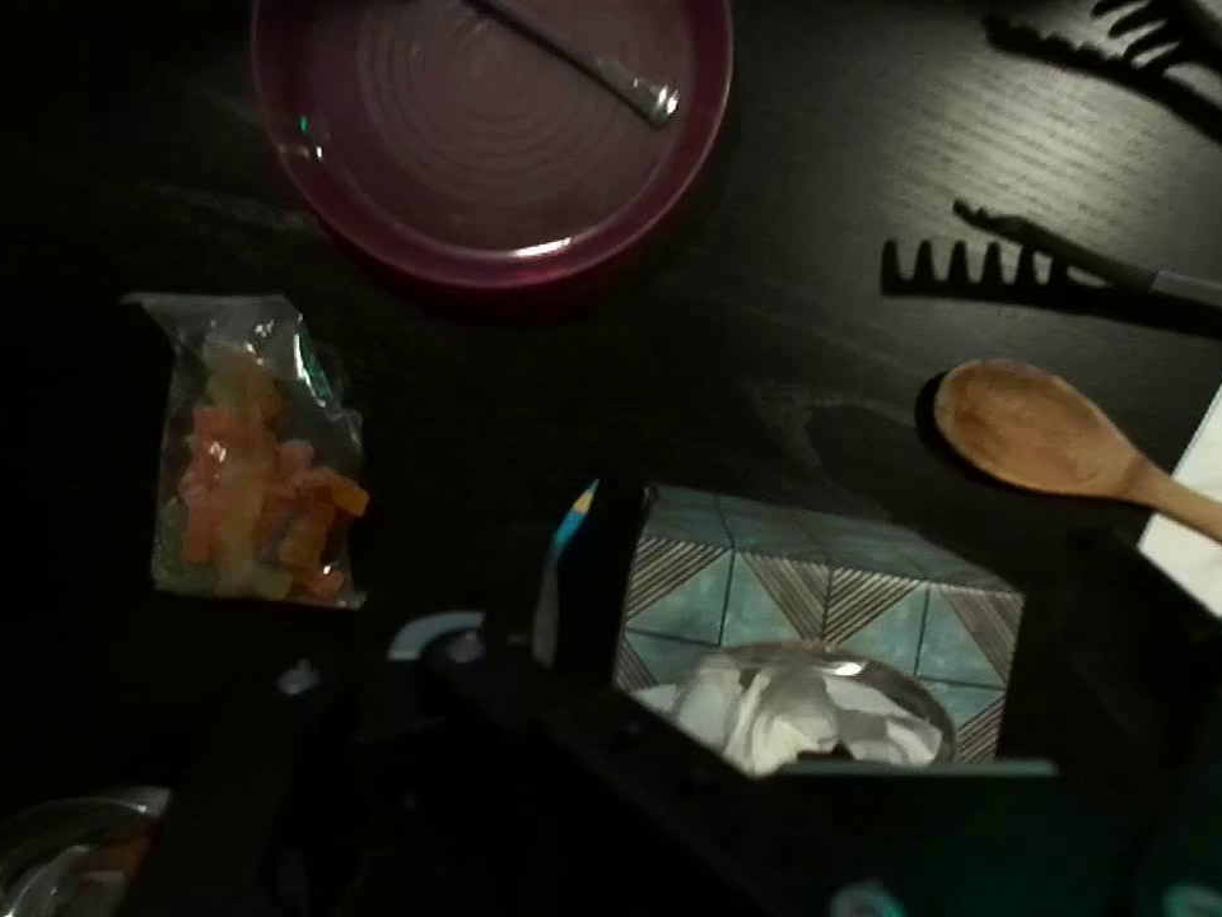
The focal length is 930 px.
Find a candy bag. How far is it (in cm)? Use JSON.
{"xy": [259, 504], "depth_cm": 37.1}
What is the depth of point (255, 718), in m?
0.101
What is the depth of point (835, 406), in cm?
38.6
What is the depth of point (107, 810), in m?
0.355
